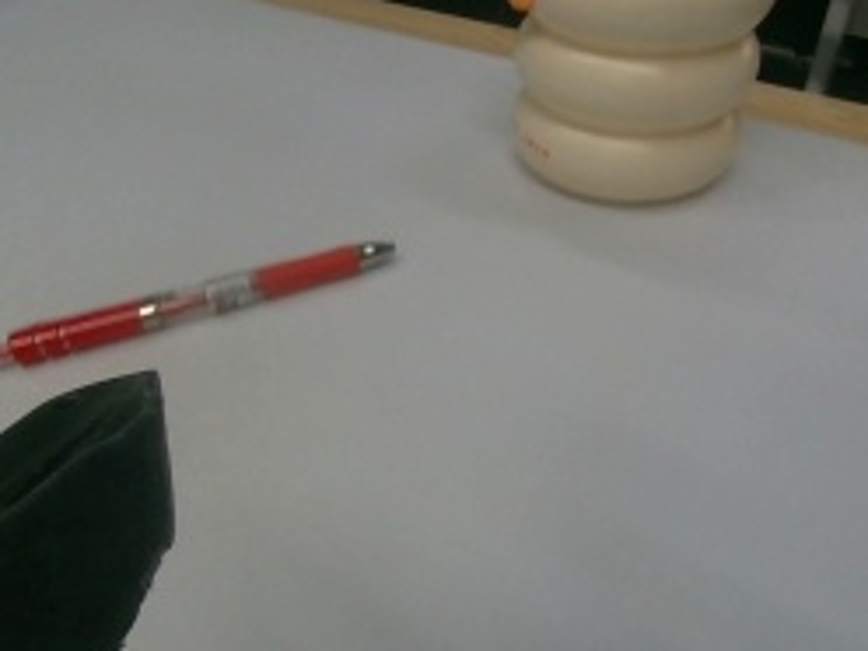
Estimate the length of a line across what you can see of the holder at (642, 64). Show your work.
Real size ≈ 9.5 cm
Edges: (519, 71), (757, 71)
Apparent size = 757 - 519 = 238 px
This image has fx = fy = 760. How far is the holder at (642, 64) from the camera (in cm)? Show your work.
Depth = focal length * real size / apparent size = 760 * 9.5 / 238 = 30.3 cm
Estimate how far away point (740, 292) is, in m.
0.286
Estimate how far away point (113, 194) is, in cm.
34.6
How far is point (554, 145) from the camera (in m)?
0.320
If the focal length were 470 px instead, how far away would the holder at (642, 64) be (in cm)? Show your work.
Depth = focal length * real size / apparent size = 470 * 9.5 / 238 = 18.8 cm
